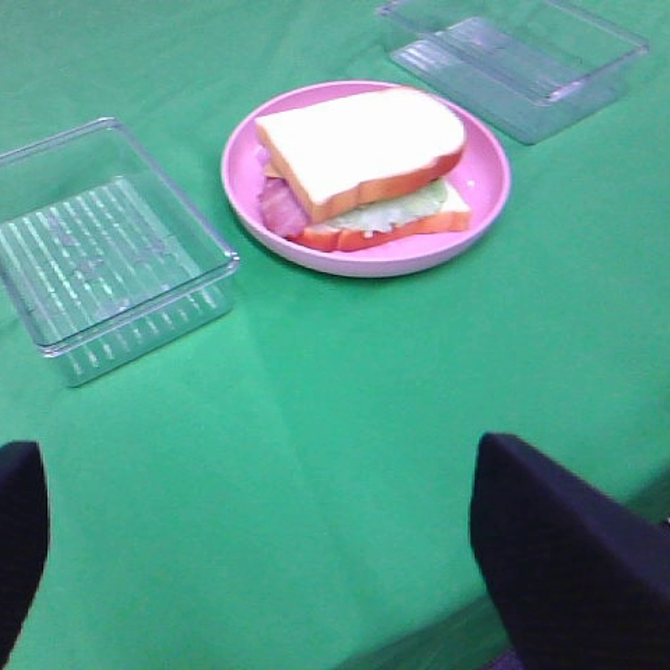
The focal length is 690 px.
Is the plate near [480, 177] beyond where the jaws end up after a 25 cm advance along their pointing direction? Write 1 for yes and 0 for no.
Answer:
1
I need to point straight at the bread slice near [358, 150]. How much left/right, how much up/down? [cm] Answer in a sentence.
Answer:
Lining the jaws up with the bread slice near [358, 150] requires a translation of 7.6 cm right and 0.3 cm up.
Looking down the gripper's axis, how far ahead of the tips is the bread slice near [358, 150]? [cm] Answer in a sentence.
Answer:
For the fingertips to be even with the bread slice near [358, 150], the arm must advance 38.5 cm.
